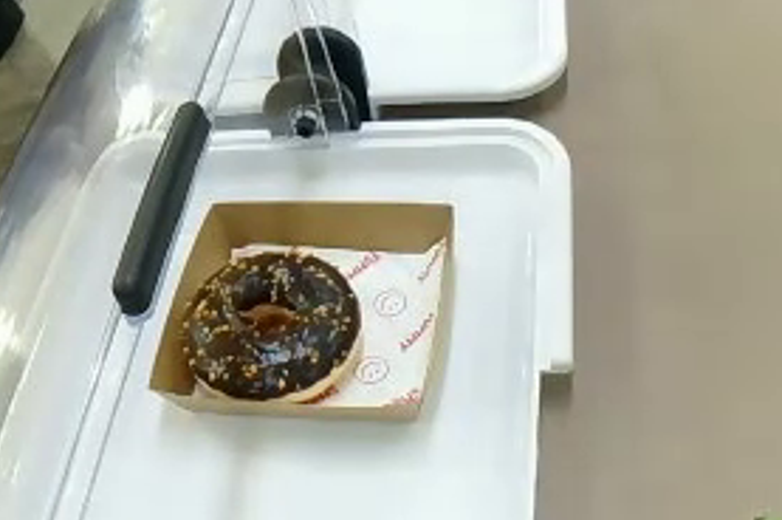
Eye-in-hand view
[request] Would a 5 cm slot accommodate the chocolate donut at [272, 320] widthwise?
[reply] no
